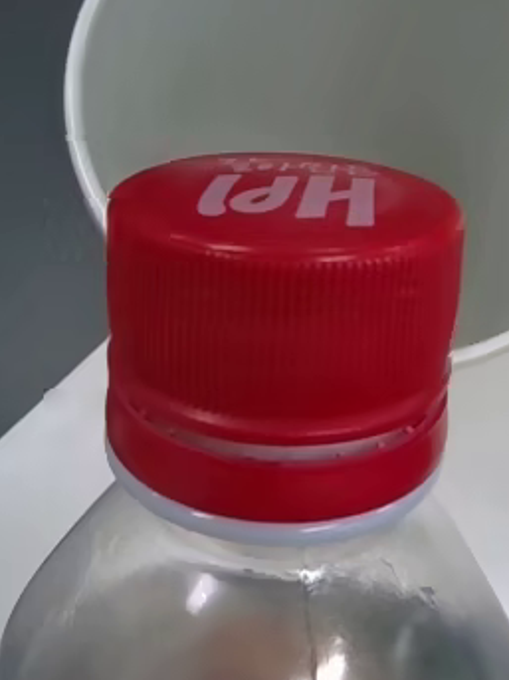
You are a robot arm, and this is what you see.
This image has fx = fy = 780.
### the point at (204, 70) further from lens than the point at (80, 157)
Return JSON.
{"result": true}

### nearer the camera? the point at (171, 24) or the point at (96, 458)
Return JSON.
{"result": "point at (171, 24)"}

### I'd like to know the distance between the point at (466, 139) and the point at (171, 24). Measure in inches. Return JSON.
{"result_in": 6.2}

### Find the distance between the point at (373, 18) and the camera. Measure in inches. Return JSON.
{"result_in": 14.7}

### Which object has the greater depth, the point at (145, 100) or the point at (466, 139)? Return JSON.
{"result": "point at (466, 139)"}

